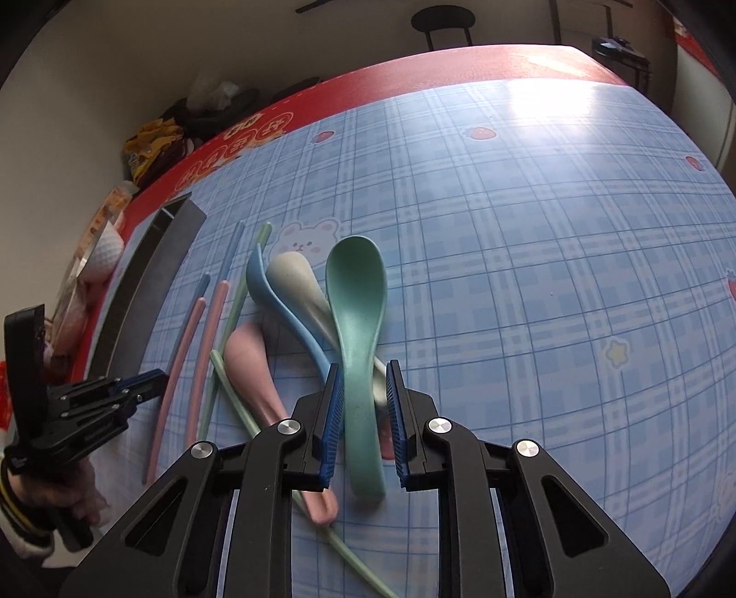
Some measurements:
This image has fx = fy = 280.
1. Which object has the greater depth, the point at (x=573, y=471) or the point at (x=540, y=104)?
the point at (x=540, y=104)
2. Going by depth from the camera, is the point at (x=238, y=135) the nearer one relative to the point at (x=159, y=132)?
yes
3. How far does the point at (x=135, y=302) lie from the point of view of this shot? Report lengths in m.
approximately 0.230m
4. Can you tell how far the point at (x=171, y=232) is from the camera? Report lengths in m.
approximately 0.264m
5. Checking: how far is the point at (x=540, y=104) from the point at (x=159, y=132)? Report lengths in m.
approximately 1.166m
